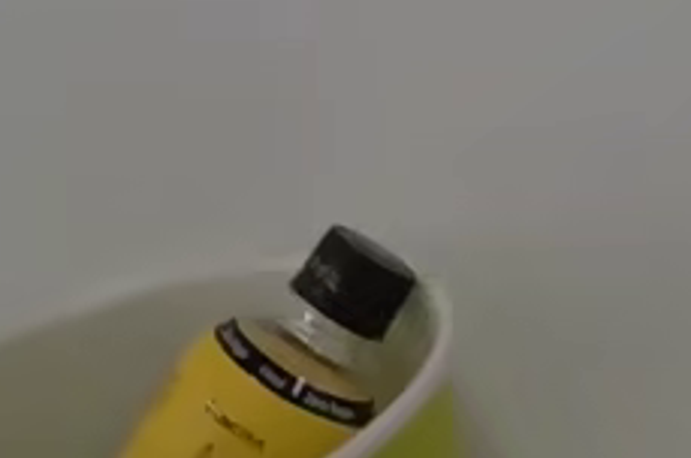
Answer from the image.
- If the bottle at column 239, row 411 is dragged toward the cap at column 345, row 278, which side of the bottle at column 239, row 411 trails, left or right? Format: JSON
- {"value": "left"}
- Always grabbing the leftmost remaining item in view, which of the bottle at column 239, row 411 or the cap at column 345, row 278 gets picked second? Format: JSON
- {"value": "the cap"}
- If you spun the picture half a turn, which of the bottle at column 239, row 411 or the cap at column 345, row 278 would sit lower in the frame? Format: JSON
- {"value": "the cap"}
